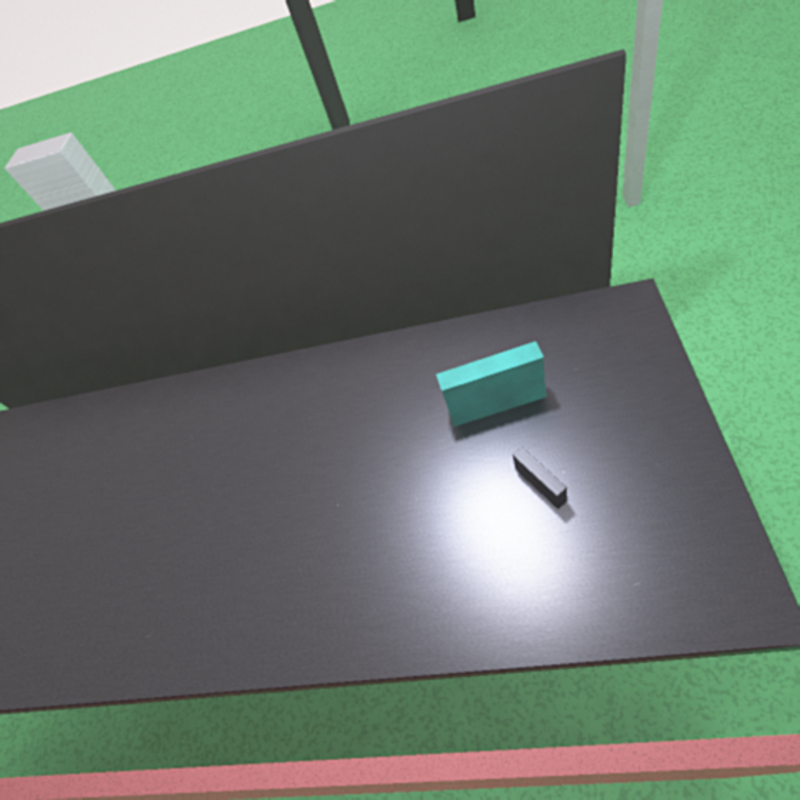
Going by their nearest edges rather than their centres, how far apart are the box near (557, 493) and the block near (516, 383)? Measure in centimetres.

10.3 centimetres

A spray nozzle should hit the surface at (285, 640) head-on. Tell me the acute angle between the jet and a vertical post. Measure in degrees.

0°

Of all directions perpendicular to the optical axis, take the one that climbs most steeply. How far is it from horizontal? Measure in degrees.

38°

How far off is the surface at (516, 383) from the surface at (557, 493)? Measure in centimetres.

19.3 centimetres

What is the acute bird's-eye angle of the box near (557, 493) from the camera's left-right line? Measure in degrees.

54°

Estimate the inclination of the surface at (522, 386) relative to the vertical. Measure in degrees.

0°

